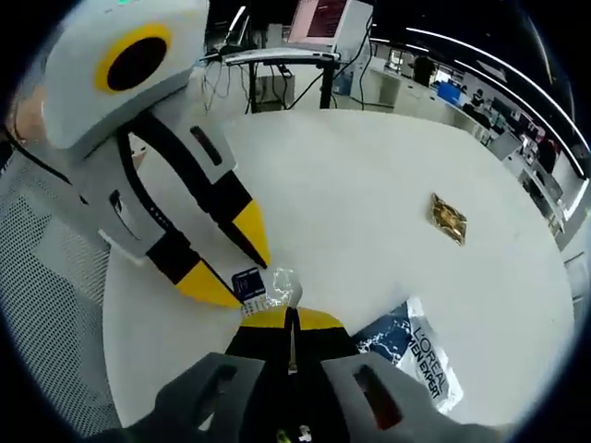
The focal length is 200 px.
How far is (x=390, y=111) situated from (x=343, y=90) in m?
0.923

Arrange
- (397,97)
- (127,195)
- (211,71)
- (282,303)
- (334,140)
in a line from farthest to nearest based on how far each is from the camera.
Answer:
(397,97)
(211,71)
(334,140)
(282,303)
(127,195)

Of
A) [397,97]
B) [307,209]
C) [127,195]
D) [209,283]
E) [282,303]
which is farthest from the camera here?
[397,97]

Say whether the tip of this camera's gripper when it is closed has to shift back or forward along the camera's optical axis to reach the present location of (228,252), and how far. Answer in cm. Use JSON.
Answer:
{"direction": "forward", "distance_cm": 2.4}

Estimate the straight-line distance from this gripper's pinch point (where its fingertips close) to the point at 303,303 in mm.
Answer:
4

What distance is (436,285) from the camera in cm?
13.5

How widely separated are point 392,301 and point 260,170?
19.3cm

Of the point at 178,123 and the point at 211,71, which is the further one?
the point at 211,71

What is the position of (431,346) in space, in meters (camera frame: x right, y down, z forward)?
(0.107, 0.097, 0.099)

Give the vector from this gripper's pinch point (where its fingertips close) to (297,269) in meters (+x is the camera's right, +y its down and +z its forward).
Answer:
(-0.008, -0.020, 0.018)

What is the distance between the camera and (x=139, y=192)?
72mm

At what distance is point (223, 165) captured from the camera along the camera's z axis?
105 millimetres

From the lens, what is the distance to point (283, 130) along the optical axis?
0.299 m

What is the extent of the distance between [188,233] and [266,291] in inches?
3.57

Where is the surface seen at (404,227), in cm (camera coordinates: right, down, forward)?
(11.5, 0.6, 17.7)

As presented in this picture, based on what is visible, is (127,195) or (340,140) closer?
(127,195)

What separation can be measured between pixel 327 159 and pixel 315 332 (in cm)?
21.8

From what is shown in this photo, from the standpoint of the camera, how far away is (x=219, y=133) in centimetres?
10.2

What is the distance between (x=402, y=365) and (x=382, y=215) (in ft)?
0.468

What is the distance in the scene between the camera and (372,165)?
24.6 cm

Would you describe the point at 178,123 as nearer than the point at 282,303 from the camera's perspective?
Yes

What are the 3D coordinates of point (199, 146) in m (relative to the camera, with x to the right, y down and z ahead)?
(-0.052, -0.042, 0.095)

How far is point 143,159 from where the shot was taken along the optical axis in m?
0.247

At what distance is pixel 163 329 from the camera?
0.342 feet

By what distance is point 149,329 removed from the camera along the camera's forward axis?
10.2 cm

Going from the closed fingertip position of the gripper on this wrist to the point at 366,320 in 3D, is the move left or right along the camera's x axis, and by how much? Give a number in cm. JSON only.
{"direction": "right", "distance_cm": 4.1}
